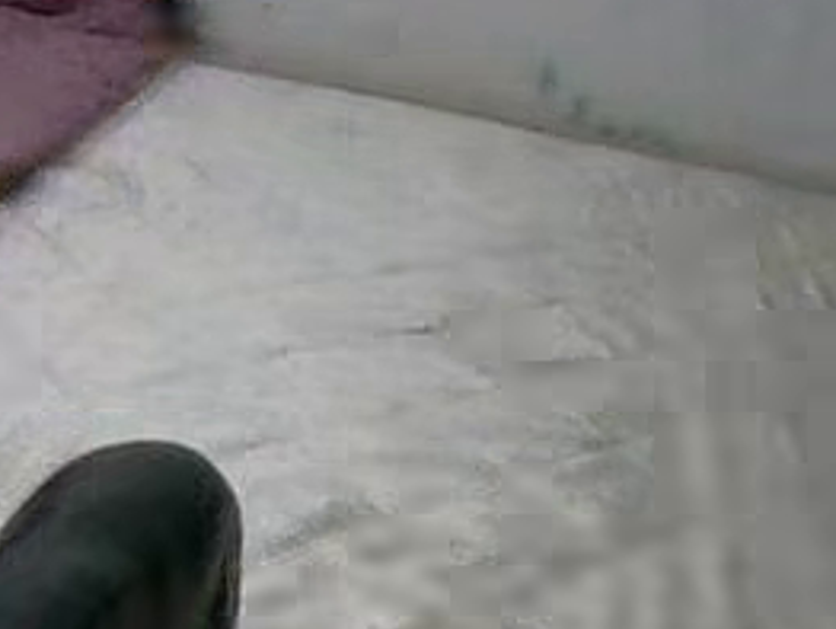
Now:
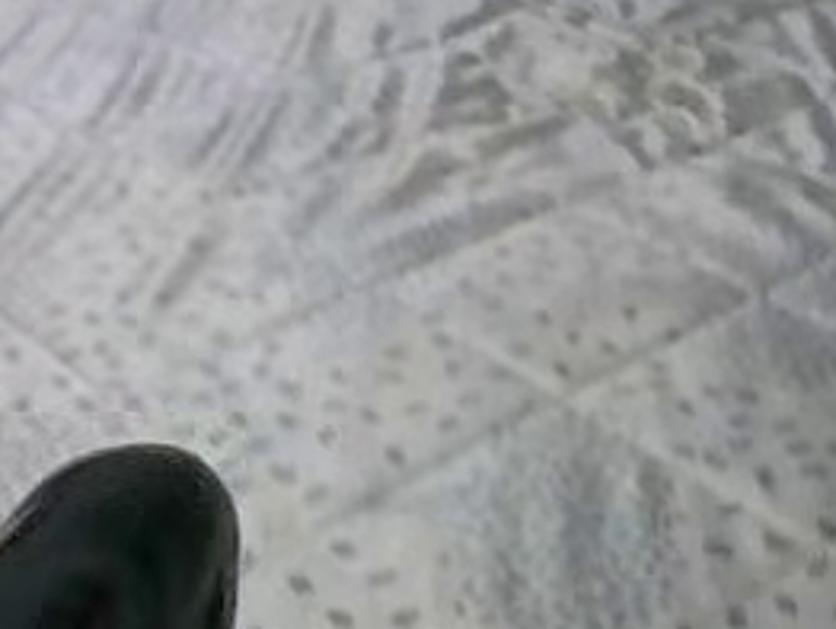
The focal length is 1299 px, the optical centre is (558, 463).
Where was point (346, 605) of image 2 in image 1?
out of view
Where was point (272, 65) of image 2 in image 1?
hidden
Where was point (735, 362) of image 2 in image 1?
out of view
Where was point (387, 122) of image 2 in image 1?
out of view
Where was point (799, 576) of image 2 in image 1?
out of view
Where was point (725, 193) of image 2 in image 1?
out of view
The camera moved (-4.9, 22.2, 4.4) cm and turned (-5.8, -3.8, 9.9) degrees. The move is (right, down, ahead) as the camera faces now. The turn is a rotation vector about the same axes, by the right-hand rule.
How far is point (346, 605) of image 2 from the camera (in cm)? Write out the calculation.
Same point in image 1: out of view, so can't triangulate
Depth by eye ~ 33.2 cm
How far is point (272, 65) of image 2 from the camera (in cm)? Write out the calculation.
Same point in image 1: hidden, so can't triangulate
Depth by eye ~ 62.9 cm
